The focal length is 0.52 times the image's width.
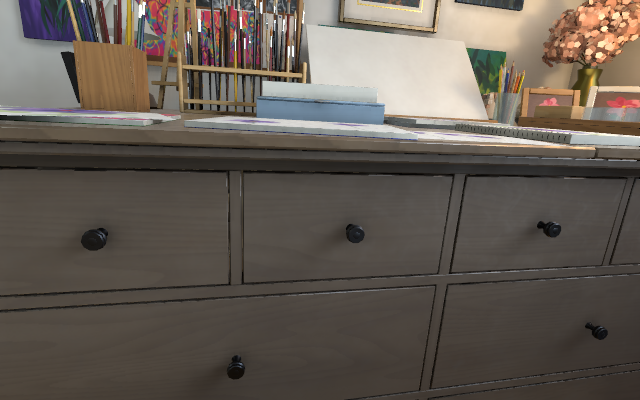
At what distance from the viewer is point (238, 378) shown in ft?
1.84

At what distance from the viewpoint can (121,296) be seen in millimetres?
517

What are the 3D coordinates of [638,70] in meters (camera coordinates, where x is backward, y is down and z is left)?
(-1.406, -0.530, -1.303)

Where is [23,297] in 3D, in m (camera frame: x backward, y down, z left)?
(-0.489, 0.139, 0.422)

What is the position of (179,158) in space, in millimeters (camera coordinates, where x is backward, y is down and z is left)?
(-482, -58, 197)

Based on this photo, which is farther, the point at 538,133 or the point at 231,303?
the point at 538,133

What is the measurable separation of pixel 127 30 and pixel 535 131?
892 millimetres

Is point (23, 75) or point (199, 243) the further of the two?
point (23, 75)

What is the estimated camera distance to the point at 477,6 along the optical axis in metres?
1.51

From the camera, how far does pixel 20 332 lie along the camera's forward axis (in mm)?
501

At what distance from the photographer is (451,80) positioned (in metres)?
1.27

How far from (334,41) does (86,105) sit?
81.1 cm

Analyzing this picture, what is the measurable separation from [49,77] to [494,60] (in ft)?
5.98

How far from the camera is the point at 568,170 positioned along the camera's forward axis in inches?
24.57

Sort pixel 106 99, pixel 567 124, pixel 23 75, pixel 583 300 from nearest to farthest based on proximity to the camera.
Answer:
pixel 583 300
pixel 106 99
pixel 567 124
pixel 23 75

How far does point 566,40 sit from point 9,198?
177.3 centimetres

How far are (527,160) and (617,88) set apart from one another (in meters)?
0.98

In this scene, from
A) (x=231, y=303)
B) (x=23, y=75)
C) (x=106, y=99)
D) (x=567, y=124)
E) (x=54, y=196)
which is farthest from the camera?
(x=23, y=75)

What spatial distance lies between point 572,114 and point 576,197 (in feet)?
1.42

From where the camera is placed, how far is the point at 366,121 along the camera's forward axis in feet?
2.68

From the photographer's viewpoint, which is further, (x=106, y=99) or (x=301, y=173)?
(x=106, y=99)

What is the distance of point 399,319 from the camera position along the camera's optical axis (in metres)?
0.64

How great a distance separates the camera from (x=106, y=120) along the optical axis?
17.62 inches
